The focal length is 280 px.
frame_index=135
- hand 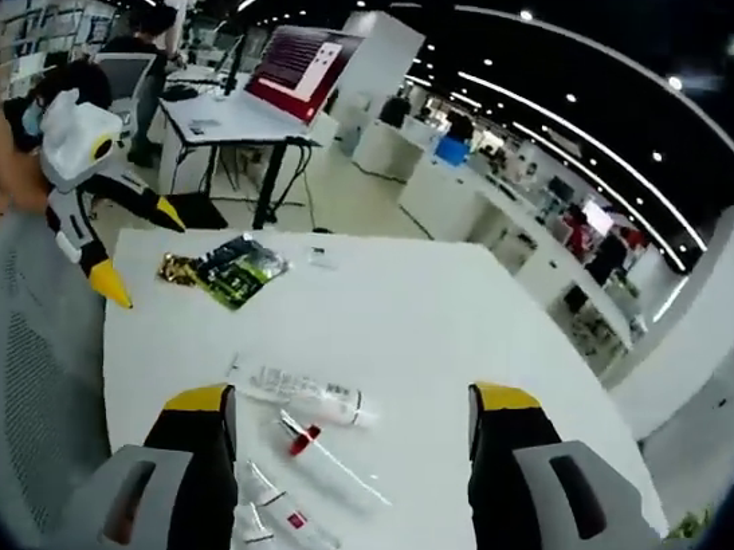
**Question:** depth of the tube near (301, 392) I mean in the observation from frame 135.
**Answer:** It's about 29.5 centimetres away.

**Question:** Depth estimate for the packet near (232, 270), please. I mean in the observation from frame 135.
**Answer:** Roughly 40.7 centimetres.

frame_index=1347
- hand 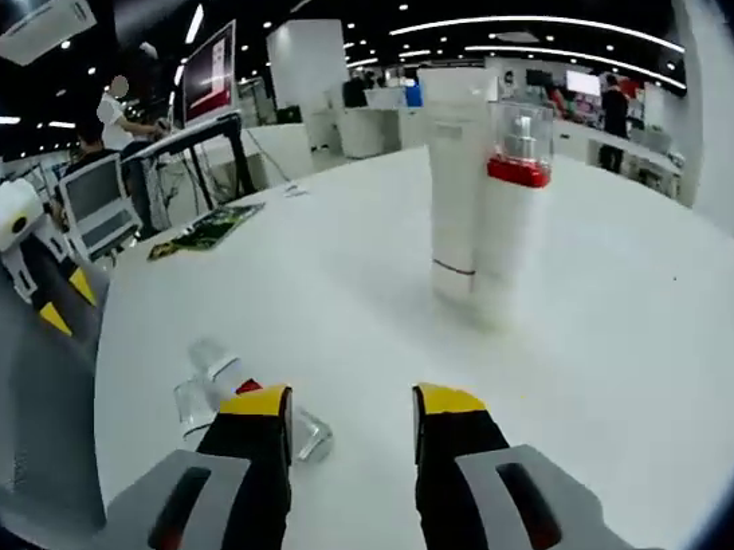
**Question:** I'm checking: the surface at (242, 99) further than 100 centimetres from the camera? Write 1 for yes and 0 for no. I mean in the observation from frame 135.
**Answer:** 0

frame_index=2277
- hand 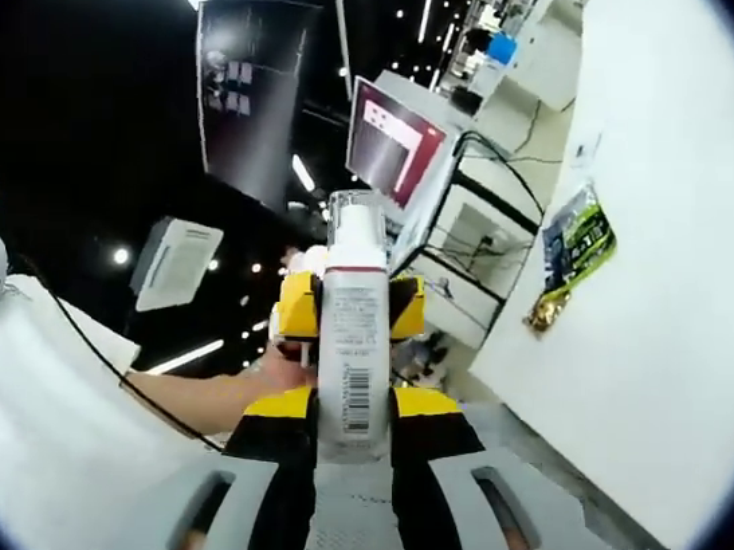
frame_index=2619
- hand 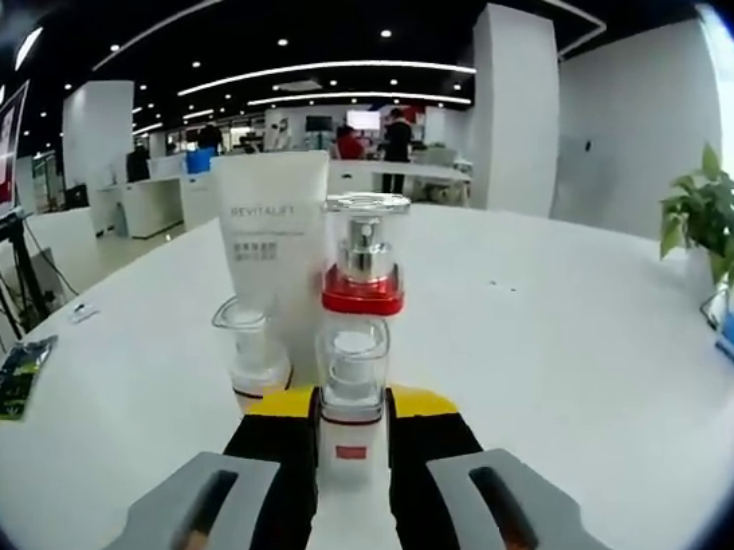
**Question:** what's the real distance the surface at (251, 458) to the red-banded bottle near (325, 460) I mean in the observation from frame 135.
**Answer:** They're about 8.1 centimetres apart.

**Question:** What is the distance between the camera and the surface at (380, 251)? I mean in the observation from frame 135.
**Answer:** About 66.2 centimetres from the camera.

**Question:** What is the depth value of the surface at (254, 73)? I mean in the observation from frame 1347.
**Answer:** Somewhere near 400.6 centimetres.

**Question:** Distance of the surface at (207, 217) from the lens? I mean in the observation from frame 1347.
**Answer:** 45.3 centimetres.

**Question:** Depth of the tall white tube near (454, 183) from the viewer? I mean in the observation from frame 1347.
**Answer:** That's 18.0 centimetres.

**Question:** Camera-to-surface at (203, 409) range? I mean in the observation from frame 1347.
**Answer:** I'd say 13.6 centimetres.

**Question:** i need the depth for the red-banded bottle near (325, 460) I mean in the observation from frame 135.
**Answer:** The depth is 26.2 centimetres.

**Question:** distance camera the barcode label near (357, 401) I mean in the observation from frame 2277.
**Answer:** The barcode label near (357, 401) sits about 9.9 centimetres away.

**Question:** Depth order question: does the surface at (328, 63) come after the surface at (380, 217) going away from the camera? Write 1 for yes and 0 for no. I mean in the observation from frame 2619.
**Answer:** 1

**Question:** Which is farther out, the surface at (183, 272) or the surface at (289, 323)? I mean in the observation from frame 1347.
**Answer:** The farther one is the surface at (183, 272).

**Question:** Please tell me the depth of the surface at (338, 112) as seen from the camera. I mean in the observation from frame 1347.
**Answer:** Depth: 333.3 centimetres.

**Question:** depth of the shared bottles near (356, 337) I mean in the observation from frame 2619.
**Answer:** It's about 11.5 centimetres away.

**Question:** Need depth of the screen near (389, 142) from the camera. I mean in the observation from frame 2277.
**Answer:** I'd estimate 58.8 centimetres.

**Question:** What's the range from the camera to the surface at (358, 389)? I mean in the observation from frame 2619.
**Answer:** The surface at (358, 389) sits about 10.5 centimetres away.

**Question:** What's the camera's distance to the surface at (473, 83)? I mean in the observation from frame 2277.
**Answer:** Around 257.1 centimetres.

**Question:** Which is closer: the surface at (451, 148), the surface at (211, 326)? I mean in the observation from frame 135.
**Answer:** Pretty sure it's the surface at (211, 326).

